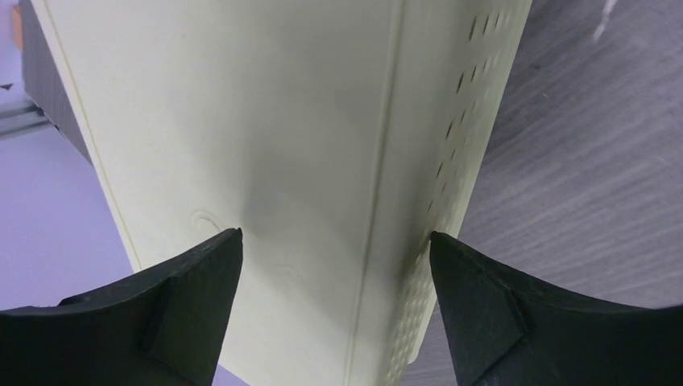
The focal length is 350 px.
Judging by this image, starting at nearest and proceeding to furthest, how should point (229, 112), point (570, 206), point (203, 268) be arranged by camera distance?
point (203, 268), point (229, 112), point (570, 206)

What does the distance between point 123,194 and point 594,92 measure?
9.32 inches

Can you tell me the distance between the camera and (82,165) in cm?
46.7

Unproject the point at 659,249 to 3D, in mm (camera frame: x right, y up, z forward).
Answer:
(138, -24, 150)

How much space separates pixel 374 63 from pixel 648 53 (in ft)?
0.351

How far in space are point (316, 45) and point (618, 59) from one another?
11.4cm

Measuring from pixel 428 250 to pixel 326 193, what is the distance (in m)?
0.051

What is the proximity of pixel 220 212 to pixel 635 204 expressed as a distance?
18.0cm

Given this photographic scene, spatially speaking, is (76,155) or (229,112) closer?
(229,112)

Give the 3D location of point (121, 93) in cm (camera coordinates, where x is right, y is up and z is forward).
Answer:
(-9.9, 4.6, 15.5)

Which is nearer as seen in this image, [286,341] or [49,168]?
[286,341]

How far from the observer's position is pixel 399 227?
115 millimetres

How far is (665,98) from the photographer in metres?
0.126

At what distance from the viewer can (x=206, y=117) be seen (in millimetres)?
133

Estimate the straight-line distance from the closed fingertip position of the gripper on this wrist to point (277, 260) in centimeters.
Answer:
2.8

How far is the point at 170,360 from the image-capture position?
8.6 centimetres

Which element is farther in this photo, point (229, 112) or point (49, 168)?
point (49, 168)

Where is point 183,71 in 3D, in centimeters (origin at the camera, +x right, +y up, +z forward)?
(-5.9, 4.6, 12.8)

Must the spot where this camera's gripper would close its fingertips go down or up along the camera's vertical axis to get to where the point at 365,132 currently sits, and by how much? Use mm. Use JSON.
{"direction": "up", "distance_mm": 36}

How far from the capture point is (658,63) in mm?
123

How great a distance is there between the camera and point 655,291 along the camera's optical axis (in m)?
0.159

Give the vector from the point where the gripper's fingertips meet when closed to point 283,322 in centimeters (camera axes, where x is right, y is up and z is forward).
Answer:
(-2.7, -4.7, 2.7)

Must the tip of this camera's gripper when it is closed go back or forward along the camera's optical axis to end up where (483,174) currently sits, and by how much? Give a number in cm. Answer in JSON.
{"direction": "forward", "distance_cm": 2.4}

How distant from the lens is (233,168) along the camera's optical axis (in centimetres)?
13.9

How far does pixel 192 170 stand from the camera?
154 mm

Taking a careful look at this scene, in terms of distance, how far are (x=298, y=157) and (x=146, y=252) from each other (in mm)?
157

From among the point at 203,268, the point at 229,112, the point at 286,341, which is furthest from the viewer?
the point at 286,341
